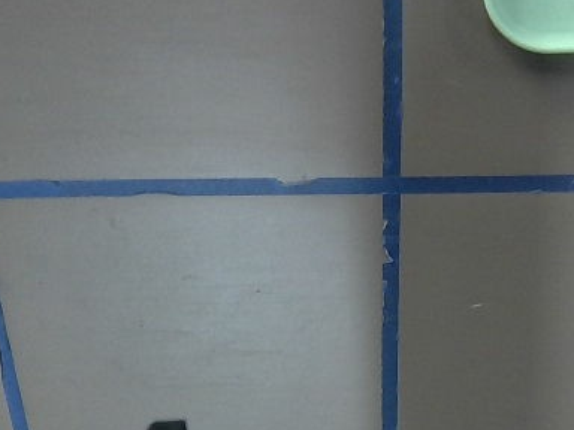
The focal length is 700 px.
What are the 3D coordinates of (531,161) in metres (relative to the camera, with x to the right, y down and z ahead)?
(0.133, -0.029, 0.374)

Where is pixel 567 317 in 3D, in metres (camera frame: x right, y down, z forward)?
(0.164, 0.060, 0.396)

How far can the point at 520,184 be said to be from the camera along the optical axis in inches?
14.86

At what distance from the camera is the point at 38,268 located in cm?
42.3

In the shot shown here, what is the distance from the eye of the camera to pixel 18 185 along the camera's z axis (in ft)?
1.348

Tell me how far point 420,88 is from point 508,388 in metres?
0.190

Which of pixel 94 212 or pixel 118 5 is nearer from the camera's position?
pixel 118 5

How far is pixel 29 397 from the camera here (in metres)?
0.450

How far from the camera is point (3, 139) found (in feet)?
1.327

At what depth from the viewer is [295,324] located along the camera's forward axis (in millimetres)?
413

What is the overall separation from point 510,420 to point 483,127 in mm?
184

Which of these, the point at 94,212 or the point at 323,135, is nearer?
the point at 323,135

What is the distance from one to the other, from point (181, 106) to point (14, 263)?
14.0 centimetres

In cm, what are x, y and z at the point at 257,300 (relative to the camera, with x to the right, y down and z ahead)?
(-1.7, 5.1, 41.1)

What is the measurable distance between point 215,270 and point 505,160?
0.175 metres

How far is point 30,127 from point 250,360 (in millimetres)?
181

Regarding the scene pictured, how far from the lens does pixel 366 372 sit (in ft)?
1.371

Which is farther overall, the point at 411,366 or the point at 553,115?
the point at 411,366

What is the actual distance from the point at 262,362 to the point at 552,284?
17.8cm

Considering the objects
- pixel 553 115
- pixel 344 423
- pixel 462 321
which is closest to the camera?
pixel 553 115

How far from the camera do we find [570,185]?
1.229 feet

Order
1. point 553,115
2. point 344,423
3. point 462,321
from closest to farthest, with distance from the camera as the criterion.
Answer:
point 553,115 < point 462,321 < point 344,423

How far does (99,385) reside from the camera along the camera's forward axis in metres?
0.440
